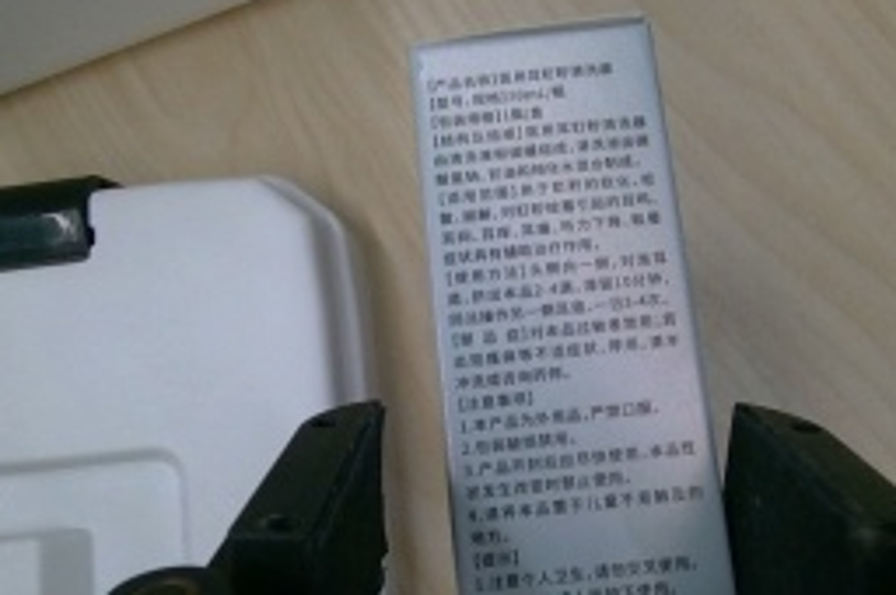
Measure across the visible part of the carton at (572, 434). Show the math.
Actual size ~ 3.5 cm
Edges: (449, 450), (709, 417)
Apparent size = sqrt((709 - 449)**2 + (450 - 417)**2) = 262 px
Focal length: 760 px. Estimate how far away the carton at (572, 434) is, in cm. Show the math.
Distance = focal length * actual size / apparent size = 760 * 3.5 / 262 = 10.2 cm
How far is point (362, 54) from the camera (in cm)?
20.7
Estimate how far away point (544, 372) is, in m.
0.102
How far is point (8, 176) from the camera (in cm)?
20.4
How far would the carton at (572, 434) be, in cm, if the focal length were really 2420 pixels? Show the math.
Distance = focal length * actual size / apparent size = 2420 * 3.5 / 262 = 32.3 cm
